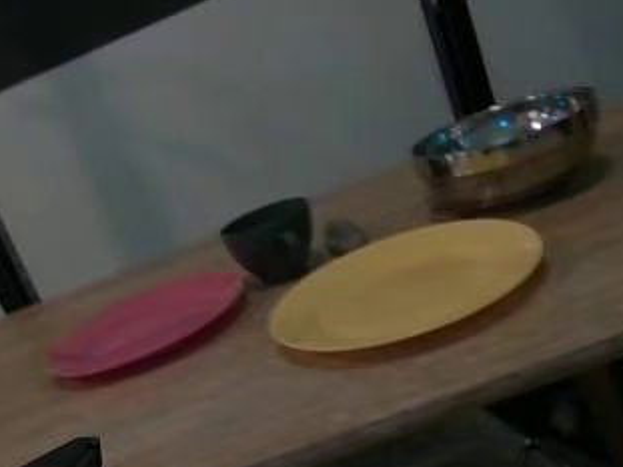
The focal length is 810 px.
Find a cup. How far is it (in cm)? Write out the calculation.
Pixel: (267, 239)
Endpoints: (233, 257), (310, 232)
Size in the image = sqrt((310 - 233)^2 + (257 - 232)^2) = 81 px
Actual size ≈ 7.3 cm
Distance from the camera = focal length * actual size / size in the image = 810 * 7.3 / 81 = 73.0 cm
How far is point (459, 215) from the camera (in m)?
0.71
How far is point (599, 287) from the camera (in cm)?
49.1
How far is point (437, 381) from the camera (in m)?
0.46
